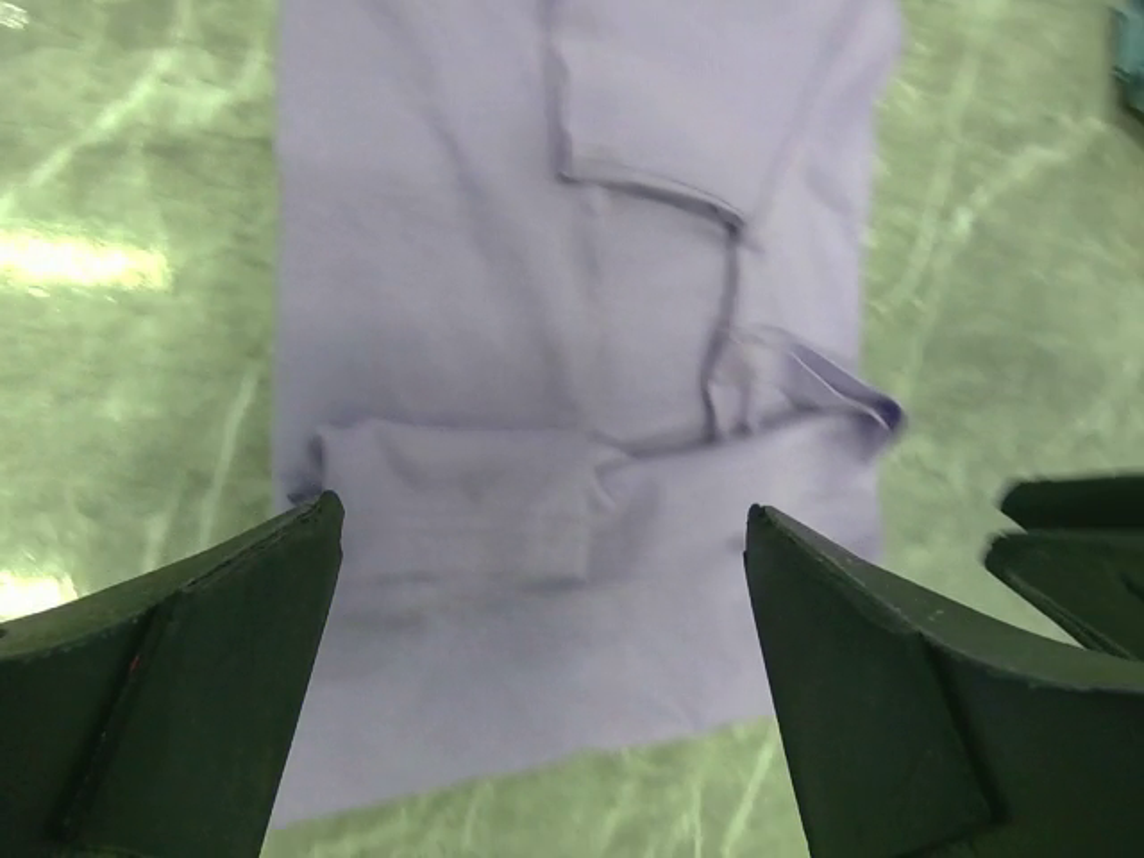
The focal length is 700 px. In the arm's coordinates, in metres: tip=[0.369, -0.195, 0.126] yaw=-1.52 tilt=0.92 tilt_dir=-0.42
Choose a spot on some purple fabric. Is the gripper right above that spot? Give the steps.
Purple fabric: pixel (574, 218)
Where the gripper would land: (393, 457)
Error right in the picture ≈ 0.069 m
Error up in the picture ≈ 0.088 m
Picture right, in the arm's axes = (cos(yaw), sin(yaw)) = (cos(-1.52), sin(-1.52)) = (0.051, -0.999)
Picture up, in the arm's axes = (-sin(yaw), cos(yaw)) = (0.999, 0.051)
Move = error right · picture right + error up · picture up = 0.069 · (0.051, -0.999) + 0.088 · (0.999, 0.051) = (0.091, -0.064) m
New position = tip + move = (0.369, -0.195) + (0.091, -0.064) = (0.460, -0.259) m
Distance to move = √(0.091² + (-0.064)²) = 0.111 m
Lined up (within 0.02 m)? 0.111 ≥ 0.02, so no
